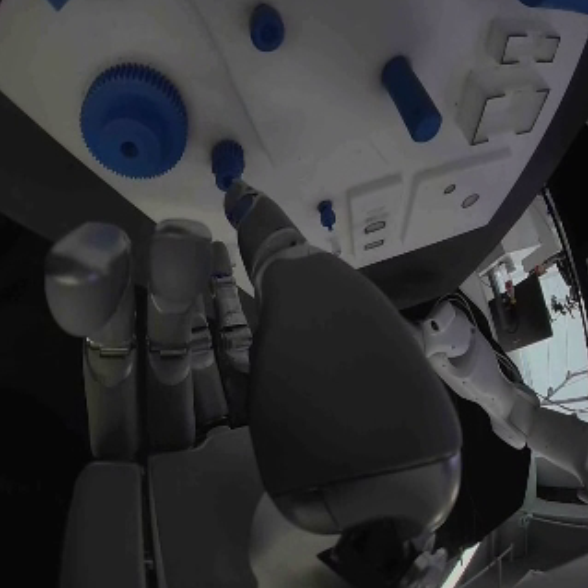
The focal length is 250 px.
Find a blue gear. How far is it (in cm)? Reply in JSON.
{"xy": [133, 120], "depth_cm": 9.9}
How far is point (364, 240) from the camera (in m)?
0.27
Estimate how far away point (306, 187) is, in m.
0.19
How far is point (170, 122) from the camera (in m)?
0.11
